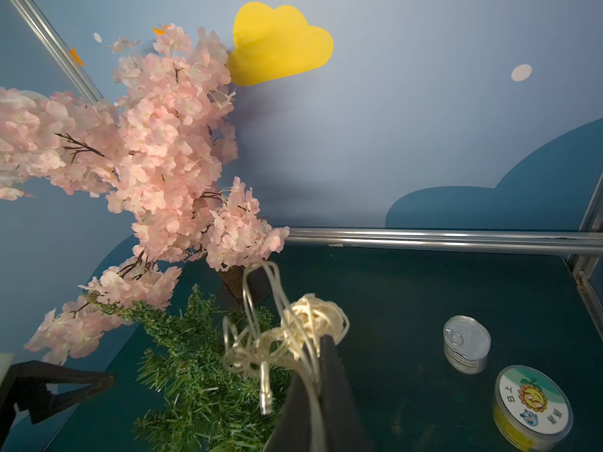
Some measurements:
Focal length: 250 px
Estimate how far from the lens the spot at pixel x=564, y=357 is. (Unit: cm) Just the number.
45.1

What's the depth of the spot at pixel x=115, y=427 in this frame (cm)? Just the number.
64.4

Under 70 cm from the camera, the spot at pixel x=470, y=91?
Yes

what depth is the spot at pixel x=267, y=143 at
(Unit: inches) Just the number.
25.8

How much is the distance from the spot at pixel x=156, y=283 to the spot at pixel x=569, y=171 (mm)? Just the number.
762

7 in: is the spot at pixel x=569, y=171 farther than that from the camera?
Yes

